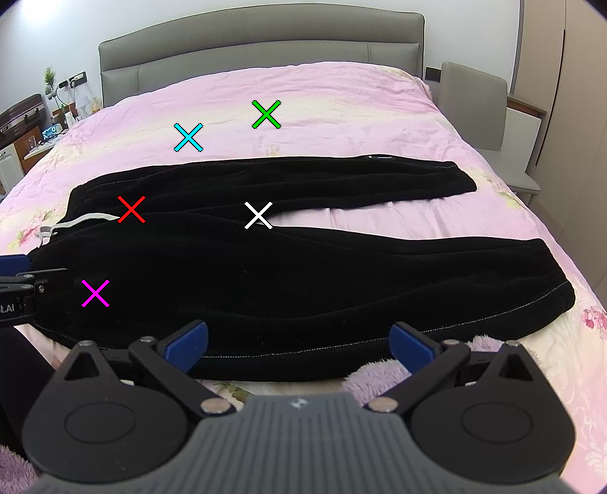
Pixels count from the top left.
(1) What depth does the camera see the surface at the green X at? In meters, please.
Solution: 0.826 metres
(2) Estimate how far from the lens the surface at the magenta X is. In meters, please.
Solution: 0.340 metres
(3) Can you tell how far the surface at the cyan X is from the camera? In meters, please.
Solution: 0.762 metres
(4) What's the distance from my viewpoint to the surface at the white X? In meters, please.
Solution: 0.467 metres
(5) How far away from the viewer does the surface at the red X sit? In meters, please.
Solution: 0.488 metres
